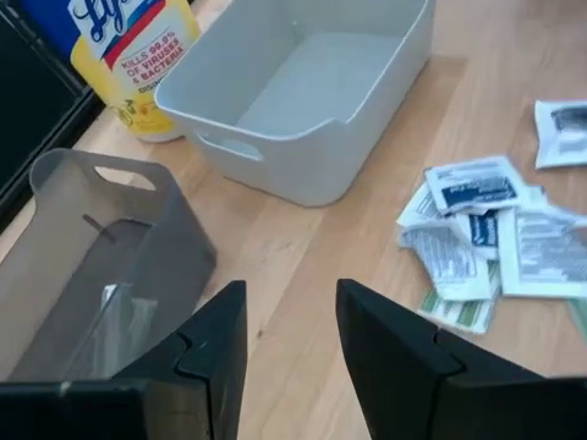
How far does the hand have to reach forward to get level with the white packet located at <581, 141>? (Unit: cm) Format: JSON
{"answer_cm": 13.4}
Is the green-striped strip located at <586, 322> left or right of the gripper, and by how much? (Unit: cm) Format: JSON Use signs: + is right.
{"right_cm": 15.2}
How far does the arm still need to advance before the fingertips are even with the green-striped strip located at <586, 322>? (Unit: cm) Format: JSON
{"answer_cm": 6.6}
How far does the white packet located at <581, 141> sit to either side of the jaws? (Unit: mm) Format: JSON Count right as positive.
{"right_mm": 181}
